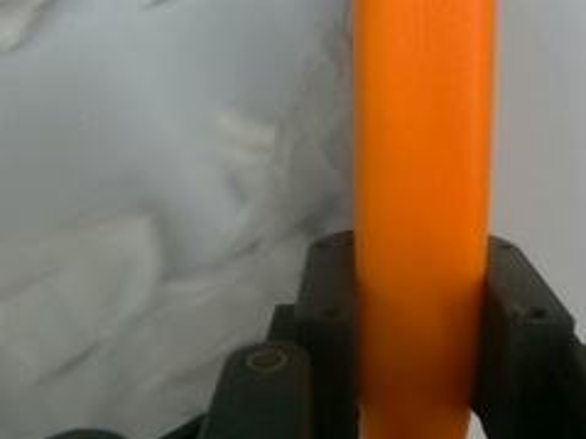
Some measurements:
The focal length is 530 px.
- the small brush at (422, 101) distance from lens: 8.0 cm
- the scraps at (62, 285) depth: 15.1 cm
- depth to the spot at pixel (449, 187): 8.2 cm
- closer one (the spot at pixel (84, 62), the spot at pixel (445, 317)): The spot at pixel (445, 317)
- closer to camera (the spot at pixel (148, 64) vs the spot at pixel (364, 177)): The spot at pixel (364, 177)
